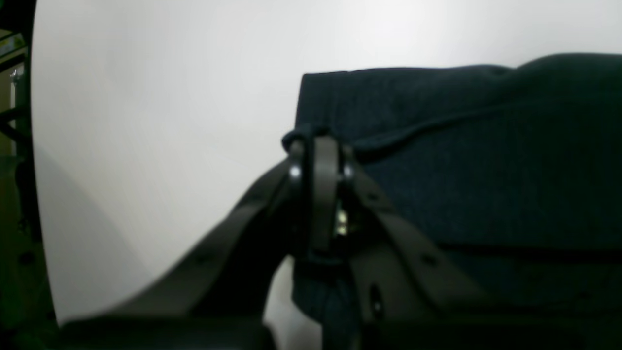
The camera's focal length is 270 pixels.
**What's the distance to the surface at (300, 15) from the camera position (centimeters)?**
14.8 centimeters or so.

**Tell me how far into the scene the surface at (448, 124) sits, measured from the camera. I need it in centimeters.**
Approximately 12.0 centimeters.

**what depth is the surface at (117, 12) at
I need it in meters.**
I'd estimate 0.188 meters.

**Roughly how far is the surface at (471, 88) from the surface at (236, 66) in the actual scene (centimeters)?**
My estimate is 12.6 centimeters.

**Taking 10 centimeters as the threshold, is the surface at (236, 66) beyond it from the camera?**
yes

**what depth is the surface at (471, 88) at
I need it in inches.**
It's about 4.6 inches away.

